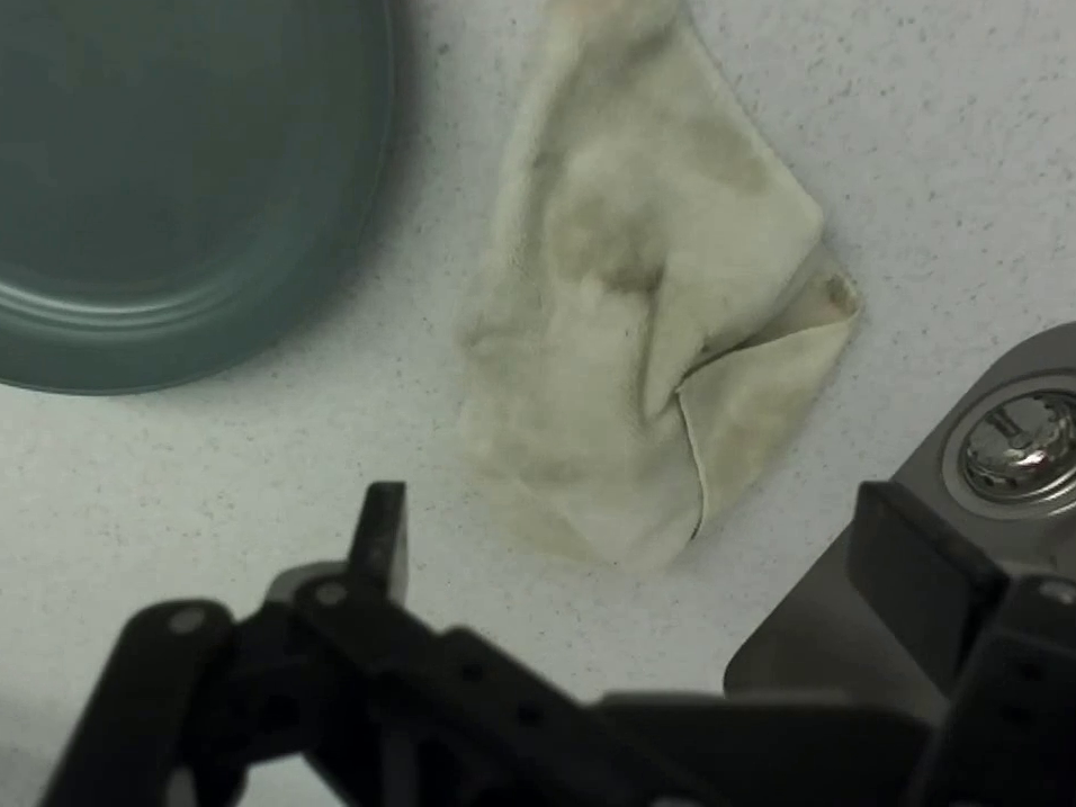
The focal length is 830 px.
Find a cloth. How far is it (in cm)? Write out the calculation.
Location: (620, 301)
Edges: (599, 560), (721, 76)
Size in pixels = √((721 − 599)² + (560 − 76)²) = 499 px
True size ≈ 19.4 cm
Depth = focal length × true size / size in pixels = 830 × 19.4 / 499 = 32.3 cm
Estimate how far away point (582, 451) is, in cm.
32.4
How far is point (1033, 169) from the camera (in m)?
0.296
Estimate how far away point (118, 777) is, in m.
0.083
